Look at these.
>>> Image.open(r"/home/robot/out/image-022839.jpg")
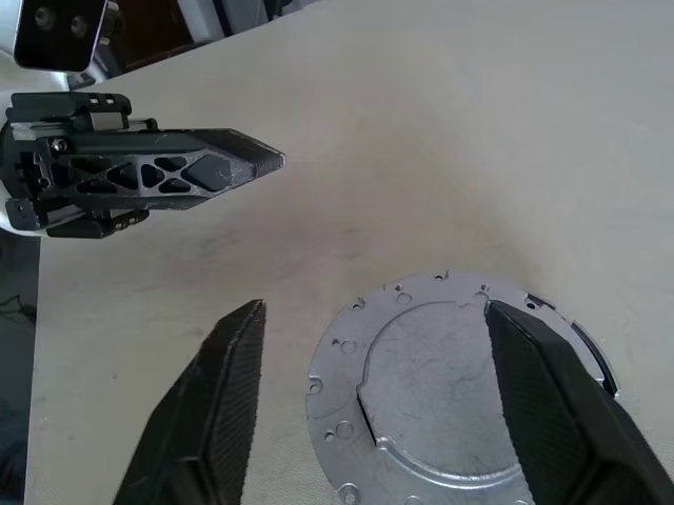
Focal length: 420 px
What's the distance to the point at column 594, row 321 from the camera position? 16.6 centimetres
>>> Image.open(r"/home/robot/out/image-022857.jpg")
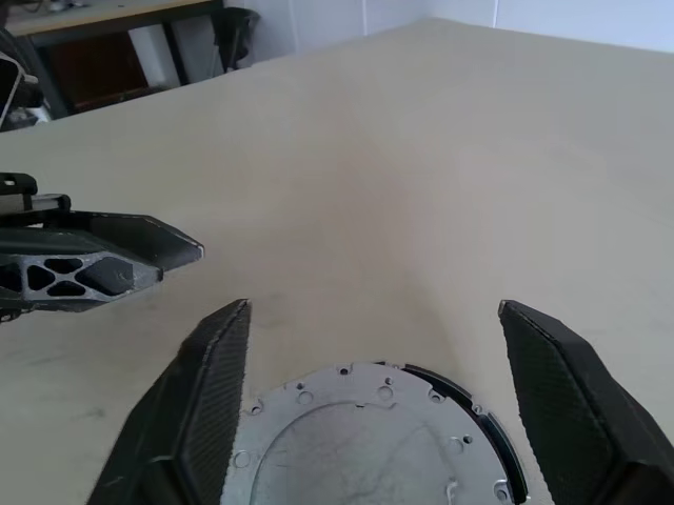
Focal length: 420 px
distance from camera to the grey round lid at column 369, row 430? 13.3 centimetres
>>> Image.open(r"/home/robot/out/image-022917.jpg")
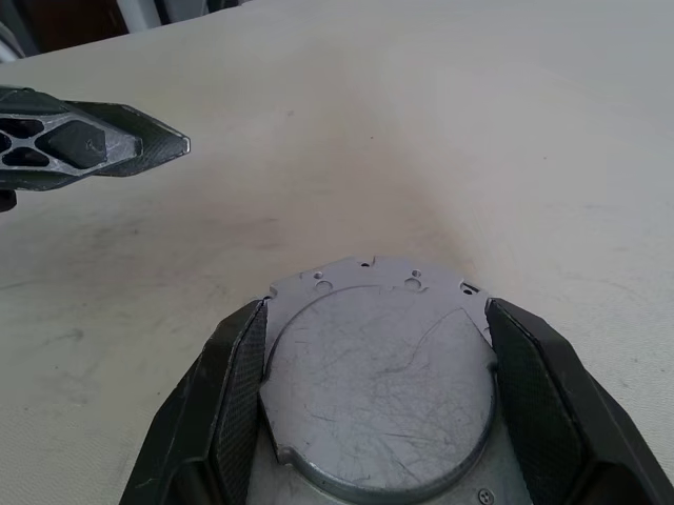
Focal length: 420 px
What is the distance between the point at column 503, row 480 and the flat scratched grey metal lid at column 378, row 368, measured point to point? 3.1 centimetres
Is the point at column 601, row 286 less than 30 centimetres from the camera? yep
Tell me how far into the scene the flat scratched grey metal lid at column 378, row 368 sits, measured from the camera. 9.1 centimetres
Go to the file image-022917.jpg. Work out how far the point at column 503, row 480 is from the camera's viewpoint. 7.8 centimetres
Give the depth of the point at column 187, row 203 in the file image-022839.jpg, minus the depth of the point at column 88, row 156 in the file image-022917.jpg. 5.0 centimetres
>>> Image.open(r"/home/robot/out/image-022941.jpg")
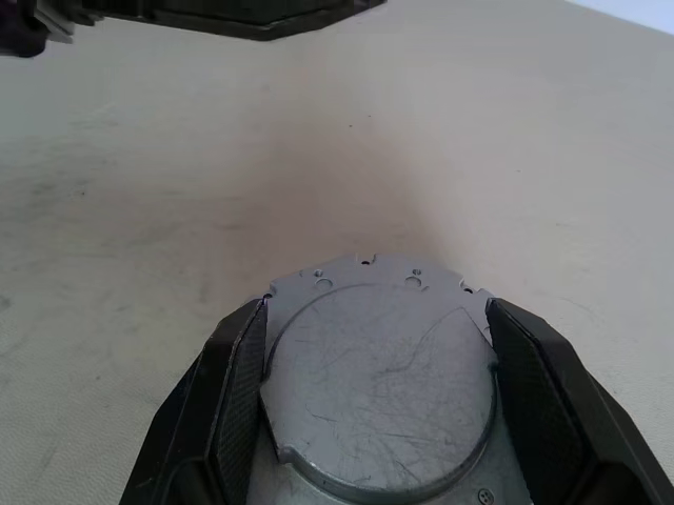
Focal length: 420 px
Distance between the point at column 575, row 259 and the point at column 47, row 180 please 25.2 centimetres
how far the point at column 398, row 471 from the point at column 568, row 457 2.8 centimetres
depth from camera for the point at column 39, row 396 12.3 centimetres
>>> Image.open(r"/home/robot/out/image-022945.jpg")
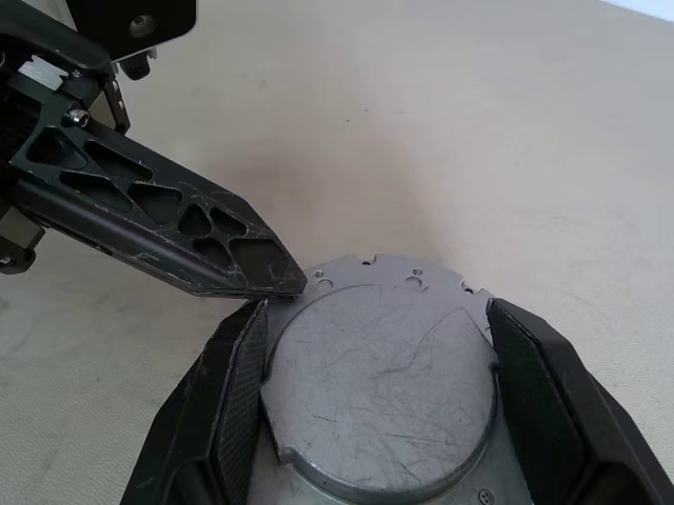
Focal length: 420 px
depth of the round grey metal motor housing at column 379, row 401 8.6 centimetres
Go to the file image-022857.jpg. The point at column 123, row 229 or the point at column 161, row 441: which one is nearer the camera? the point at column 161, row 441
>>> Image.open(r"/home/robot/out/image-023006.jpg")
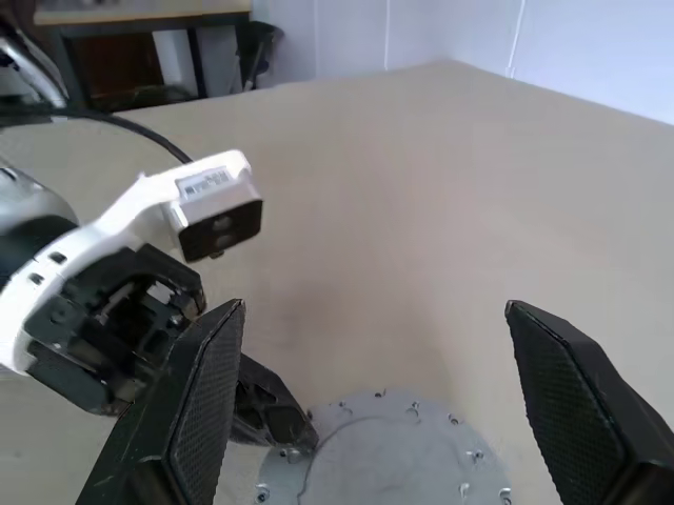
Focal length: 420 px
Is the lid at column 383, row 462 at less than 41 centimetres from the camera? yep
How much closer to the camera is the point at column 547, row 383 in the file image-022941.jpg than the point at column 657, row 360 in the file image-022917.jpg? 4.3 centimetres
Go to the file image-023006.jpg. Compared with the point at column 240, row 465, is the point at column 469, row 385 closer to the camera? nope
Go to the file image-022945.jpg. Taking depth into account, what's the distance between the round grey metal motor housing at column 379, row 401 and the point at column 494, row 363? 2.9 centimetres
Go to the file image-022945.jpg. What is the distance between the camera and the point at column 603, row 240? 19.2 centimetres
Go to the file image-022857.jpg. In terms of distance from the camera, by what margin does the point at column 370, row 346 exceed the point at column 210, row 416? 13.4 centimetres
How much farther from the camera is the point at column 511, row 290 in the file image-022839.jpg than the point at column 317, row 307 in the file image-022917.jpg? 3.7 centimetres
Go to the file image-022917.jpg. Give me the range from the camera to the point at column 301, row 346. 9.7 centimetres
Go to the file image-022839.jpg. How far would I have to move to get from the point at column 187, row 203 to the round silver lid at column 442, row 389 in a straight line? 11.5 centimetres
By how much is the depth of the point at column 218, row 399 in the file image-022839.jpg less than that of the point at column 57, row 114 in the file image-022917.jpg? 3.5 centimetres
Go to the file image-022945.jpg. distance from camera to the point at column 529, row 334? 8.5 centimetres
